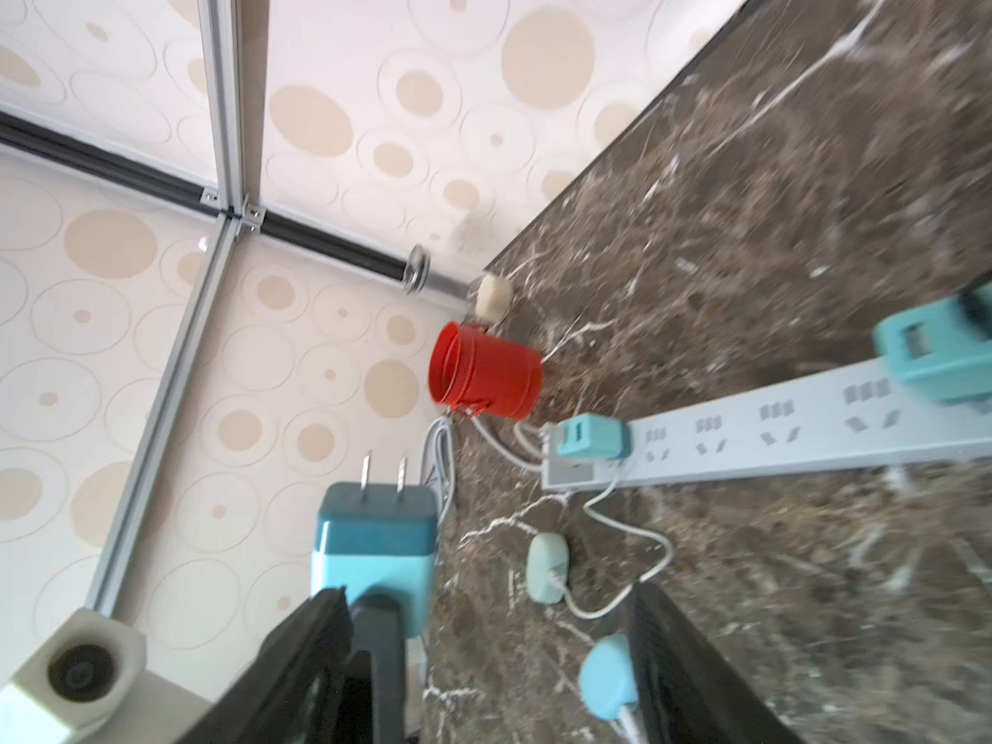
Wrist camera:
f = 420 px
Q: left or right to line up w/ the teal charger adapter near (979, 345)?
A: right
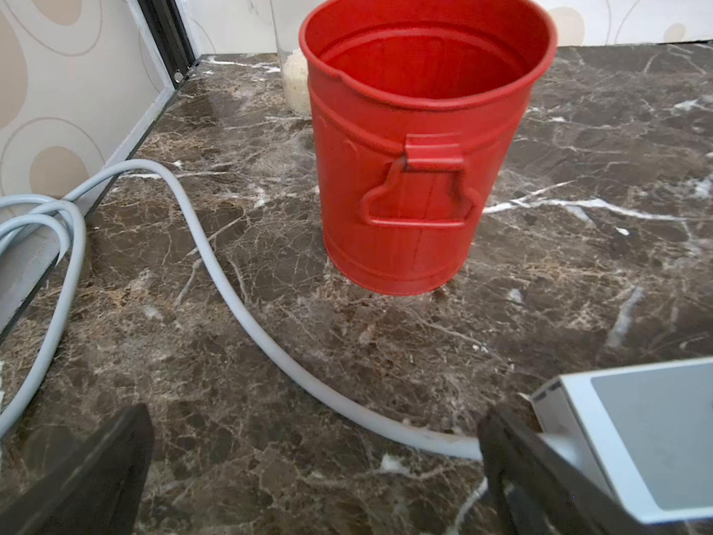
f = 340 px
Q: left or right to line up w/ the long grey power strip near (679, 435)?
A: right
